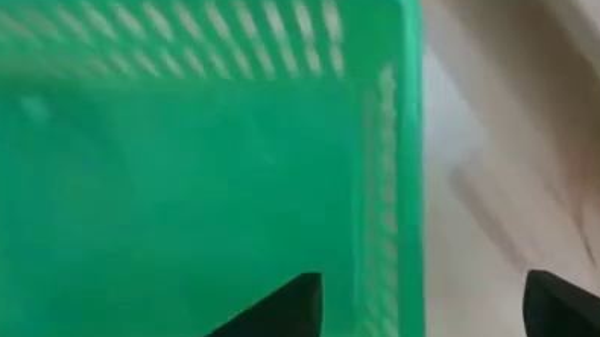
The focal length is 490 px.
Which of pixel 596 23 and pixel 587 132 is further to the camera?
pixel 587 132

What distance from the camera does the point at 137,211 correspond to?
0.179 meters

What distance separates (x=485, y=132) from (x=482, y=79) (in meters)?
0.018

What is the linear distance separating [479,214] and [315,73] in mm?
74

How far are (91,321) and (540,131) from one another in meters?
0.170

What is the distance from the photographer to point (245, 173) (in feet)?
0.567

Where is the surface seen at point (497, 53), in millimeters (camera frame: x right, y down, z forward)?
(69, -40, 166)

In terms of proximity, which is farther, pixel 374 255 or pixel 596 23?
pixel 374 255

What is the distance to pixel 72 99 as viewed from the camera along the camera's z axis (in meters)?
0.174

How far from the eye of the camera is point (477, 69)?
16.7 centimetres

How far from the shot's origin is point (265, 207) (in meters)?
0.172

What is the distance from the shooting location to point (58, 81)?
0.532ft

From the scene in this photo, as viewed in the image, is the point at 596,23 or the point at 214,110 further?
the point at 214,110

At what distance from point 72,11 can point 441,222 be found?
0.122 meters

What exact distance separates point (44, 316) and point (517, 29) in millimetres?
191

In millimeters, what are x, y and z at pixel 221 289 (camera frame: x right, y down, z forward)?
(-27, 42, 174)

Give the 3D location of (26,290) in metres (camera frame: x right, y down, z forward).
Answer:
(-0.092, 0.042, 0.180)

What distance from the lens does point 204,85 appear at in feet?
0.541

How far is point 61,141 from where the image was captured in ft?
0.587

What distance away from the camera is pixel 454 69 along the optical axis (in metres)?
0.168

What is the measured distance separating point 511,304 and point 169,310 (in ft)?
0.394
